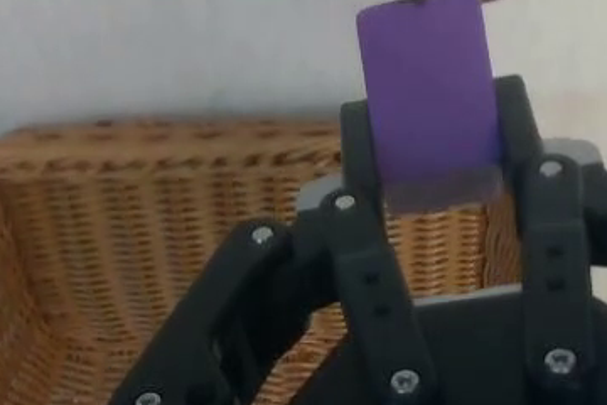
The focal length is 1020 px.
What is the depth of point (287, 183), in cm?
49.3
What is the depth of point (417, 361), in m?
0.14
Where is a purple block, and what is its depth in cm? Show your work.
Location: (427, 85)
Edge pixels: (370, 112), (495, 92)
Span in pixels = √((495 - 370)² + (112 - 92)²) = 127 px
Actual span ≈ 2.4 cm
Distance = focal length · actual span / span in pixels = 1020 · 2.4 / 127 = 19.3 cm
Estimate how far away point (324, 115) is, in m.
0.48
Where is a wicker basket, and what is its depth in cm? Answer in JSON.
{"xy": [83, 275], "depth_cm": 53.3}
